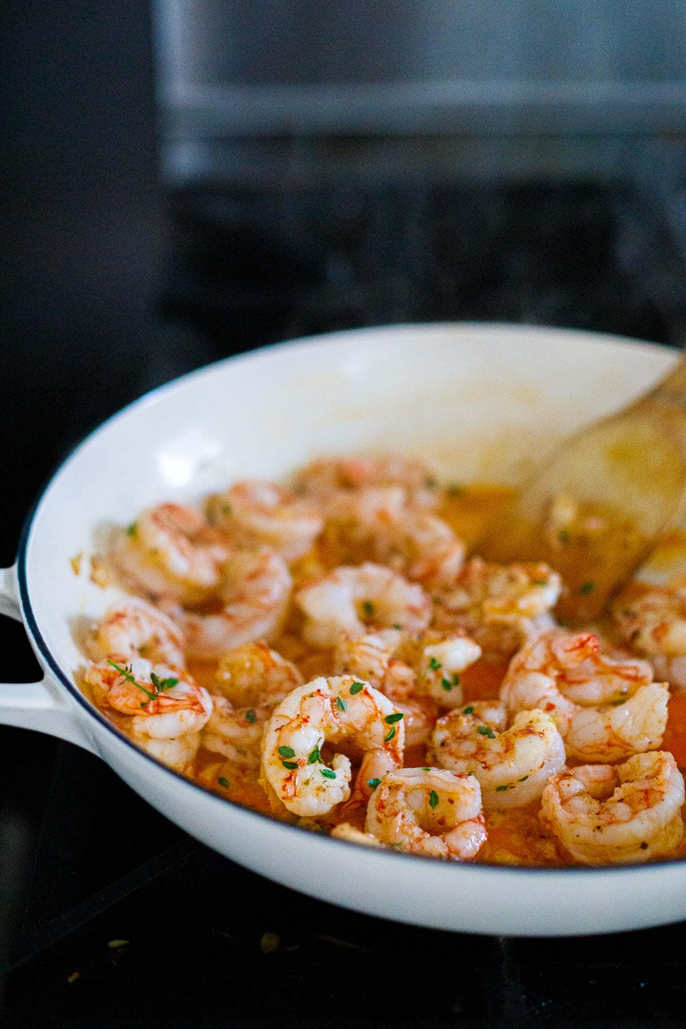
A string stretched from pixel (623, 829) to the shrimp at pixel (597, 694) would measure 75 millimetres.
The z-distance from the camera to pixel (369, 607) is 522 millimetres.
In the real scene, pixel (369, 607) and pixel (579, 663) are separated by 80 millimetres, point to point.
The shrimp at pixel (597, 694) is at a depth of 474 millimetres.
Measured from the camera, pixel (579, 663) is 479 millimetres away.
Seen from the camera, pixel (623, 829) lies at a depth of 405 millimetres.
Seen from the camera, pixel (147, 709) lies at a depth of 434 millimetres.
